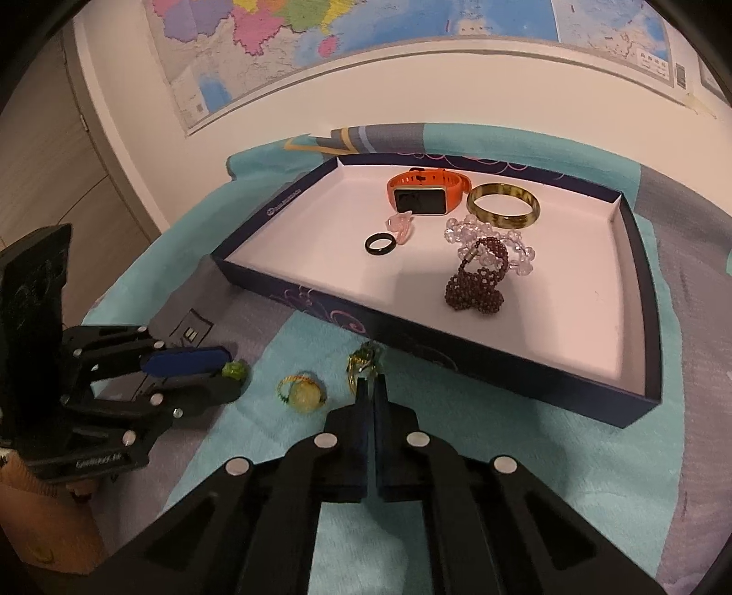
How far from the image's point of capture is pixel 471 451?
10.4 cm

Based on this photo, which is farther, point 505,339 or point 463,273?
point 463,273

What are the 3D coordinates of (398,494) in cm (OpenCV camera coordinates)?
(0.8, 4.7, 6.3)

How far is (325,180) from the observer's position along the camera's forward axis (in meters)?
0.282

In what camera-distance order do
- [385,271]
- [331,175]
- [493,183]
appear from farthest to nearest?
[331,175] → [493,183] → [385,271]

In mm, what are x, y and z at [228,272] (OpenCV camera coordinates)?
(-111, -35, 204)

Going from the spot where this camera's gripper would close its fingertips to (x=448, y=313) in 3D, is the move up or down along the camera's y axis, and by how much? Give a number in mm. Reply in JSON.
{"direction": "up", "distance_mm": 38}

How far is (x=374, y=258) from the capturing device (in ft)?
0.638

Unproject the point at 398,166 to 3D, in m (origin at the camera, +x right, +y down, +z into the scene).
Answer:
(0.032, -0.153, 0.256)

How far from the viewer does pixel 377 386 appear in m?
0.113

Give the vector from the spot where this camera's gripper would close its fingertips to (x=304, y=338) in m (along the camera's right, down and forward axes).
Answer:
(-0.039, -0.023, 0.036)

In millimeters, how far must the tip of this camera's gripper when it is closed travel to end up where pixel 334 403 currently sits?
20

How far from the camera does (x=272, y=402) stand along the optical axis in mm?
142

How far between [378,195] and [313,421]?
21.1 cm

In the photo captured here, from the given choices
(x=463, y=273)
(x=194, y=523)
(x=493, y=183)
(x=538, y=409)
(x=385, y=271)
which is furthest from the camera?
(x=493, y=183)

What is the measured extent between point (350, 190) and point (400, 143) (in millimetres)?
102

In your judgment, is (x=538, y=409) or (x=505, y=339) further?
(x=505, y=339)

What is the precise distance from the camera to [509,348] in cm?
12.8

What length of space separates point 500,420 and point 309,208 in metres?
0.254

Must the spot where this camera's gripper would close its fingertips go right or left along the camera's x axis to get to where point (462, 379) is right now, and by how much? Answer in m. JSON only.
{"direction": "right", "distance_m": 0.044}

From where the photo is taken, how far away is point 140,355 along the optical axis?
0.131 meters

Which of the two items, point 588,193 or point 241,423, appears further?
point 588,193

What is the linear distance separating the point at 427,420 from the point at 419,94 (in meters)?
0.339

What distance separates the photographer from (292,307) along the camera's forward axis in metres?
0.182

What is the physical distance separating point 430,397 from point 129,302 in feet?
1.243

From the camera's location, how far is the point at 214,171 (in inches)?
22.79

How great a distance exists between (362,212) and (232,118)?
43.8 cm
